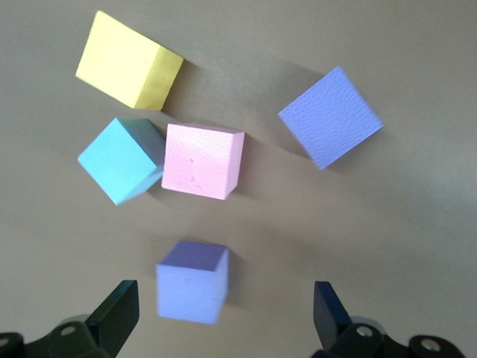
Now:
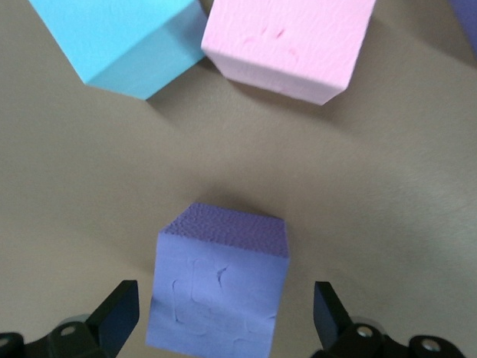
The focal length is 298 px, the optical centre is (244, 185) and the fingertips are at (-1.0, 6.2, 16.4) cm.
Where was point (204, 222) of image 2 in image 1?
[180, 255]
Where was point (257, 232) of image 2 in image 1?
[207, 258]
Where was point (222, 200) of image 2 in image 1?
[193, 238]
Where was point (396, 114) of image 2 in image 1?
[275, 186]
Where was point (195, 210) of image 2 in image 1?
[177, 247]
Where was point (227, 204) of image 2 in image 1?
[196, 240]
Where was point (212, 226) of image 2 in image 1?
[183, 257]
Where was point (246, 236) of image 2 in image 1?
[200, 261]
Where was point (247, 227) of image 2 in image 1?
[203, 255]
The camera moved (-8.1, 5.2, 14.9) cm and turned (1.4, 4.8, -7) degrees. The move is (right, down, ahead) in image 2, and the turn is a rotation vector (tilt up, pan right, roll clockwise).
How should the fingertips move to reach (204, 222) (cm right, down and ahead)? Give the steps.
Match in image 1: (180, 255)
Lens distortion: small
Without the rotation = (180, 255) rotated by (-1.4, -4.8, 7) degrees = (144, 254)
Parallax in x = 144 − 204 = -60 px
Pixels from centre = 144 − 244 = -100 px
Depth = (focal length × move right − pixels from centre × move ahead) ÷ parallax = (298 × (-8.1) − (-100) × 14.9) ÷ (-60) = (-2413.8 − (-1490)) ÷ (-60) = -923.8 ÷ (-60) = 15.4 cm
Right of the camera = (x − centre x) × depth ÷ focal length = (204 − 244) × 15.4 ÷ 298 = -2.1 cm
Down from the camera = (y − centre y) × depth ÷ focal length = (222 − 185) × 15.4 ÷ 298 = 1.9 cm
Offset = (right, down, depth) − fingertips = (-2.1, 1.9, 15.4) − (-1.0, 6.2, 16.4) = (-1.1, -4.3, -1.0) cm
Is that point where the fingertips would close? no
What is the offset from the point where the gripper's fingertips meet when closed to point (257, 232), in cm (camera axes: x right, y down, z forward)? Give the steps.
Match in image 1: (207, 258)
Lens distortion: small
Without the rotation = (207, 258) rotated by (-1.4, -4.8, 7) degrees = (172, 260)
Parallax in x = 172 − 257 = -85 px
Pixels from centre = 172 − 244 = -72 px
Depth = (focal length × move right − pixels from centre × move ahead) ÷ parallax = (298 × (-8.1) − (-72) × 14.9) ÷ (-85) = (-2413.8 − (-1072.8)) ÷ (-85) = -1341 ÷ (-85) = 15.8 cm
Right of the camera = (x − centre x) × depth ÷ focal length = (257 − 244) × 15.8 ÷ 298 = 0.7 cm
Down from the camera = (y − centre y) × depth ÷ focal length = (232 − 185) × 15.8 ÷ 298 = 2.5 cm
Offset = (right, down, depth) − fingertips = (0.7, 2.5, 15.8) − (-1.0, 6.2, 16.4) = (1.7, -3.7, -0.6) cm
Is that point where the fingertips would close? no
